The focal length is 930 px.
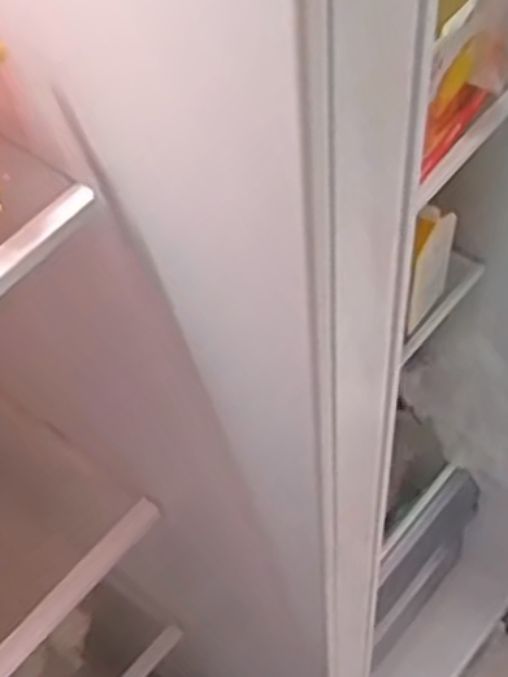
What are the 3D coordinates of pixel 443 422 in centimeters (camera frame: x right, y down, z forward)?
(20.8, 9.5, 102.0)

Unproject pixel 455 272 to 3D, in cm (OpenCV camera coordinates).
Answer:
(19.9, -6.1, 93.9)

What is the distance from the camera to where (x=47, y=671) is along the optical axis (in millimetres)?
715

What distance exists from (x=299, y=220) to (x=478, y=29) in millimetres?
494

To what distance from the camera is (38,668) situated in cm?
71.0

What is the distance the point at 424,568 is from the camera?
1.315m

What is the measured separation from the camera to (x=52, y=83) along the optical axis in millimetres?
280

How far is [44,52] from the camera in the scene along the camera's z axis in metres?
0.273

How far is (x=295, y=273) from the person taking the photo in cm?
25.8

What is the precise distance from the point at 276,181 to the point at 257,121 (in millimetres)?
16

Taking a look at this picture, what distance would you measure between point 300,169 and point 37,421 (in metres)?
0.384

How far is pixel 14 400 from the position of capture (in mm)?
569

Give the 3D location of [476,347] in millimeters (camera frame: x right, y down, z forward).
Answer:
(230, 13, 974)

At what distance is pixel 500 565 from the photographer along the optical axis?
135.6 cm

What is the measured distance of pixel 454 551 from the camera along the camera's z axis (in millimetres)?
1322
